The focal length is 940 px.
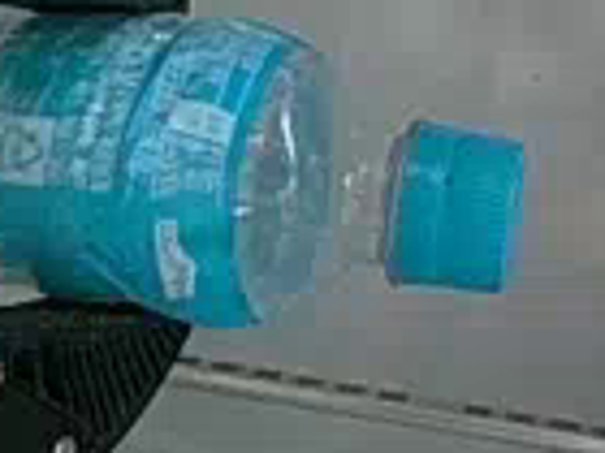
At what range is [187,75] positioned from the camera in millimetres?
167

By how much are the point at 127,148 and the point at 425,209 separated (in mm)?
50

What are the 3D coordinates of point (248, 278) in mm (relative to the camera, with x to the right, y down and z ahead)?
(-9, 9, 174)

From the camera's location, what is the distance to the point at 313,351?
1.120 feet

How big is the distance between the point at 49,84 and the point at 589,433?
20.3cm

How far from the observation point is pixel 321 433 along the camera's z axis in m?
0.292

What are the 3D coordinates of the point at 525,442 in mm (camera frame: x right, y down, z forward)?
(70, 67, 291)

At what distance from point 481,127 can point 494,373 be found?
0.086m

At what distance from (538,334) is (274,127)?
0.183 metres

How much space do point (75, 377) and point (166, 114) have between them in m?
0.045

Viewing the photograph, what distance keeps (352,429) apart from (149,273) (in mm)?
142

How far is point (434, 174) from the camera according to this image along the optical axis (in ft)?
0.523

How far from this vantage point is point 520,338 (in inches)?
12.68

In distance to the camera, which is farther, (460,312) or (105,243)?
(460,312)

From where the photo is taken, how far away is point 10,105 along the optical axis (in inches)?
6.83

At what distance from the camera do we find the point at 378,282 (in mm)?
336

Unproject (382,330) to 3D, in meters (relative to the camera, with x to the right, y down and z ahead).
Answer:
(0.029, 0.036, 0.335)

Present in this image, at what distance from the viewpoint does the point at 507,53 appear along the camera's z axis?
0.317m

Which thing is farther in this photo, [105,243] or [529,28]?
[529,28]

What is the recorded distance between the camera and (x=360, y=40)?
0.331 metres
